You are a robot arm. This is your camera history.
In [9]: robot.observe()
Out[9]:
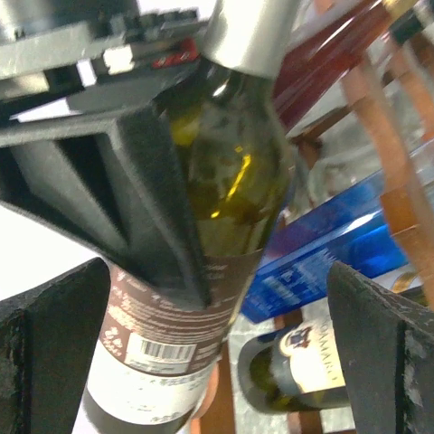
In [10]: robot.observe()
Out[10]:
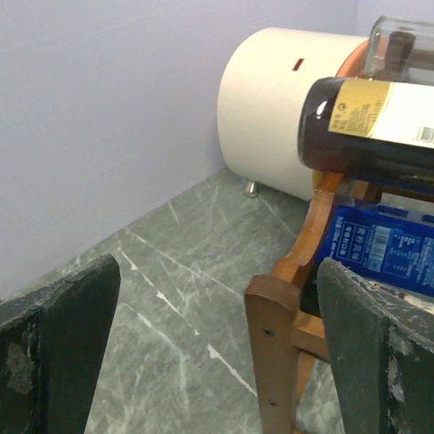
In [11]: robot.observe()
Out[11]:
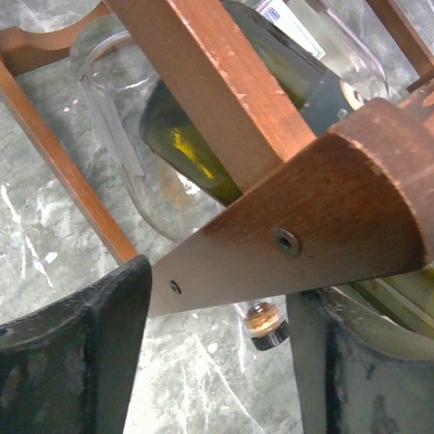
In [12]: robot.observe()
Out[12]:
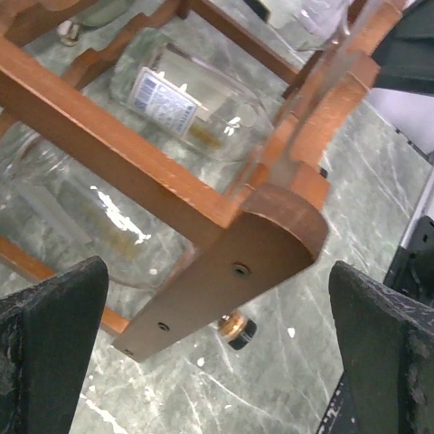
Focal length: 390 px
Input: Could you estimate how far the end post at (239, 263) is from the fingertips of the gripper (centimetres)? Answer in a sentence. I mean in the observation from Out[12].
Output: The end post at (239, 263) lies roughly 1.0 cm from the fingertips.
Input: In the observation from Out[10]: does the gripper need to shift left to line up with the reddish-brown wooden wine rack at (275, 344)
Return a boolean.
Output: False
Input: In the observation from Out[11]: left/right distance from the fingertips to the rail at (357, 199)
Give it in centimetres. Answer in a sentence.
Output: Measured left/right from the fingertips, the rail at (357, 199) sits 2.8 cm to the right.
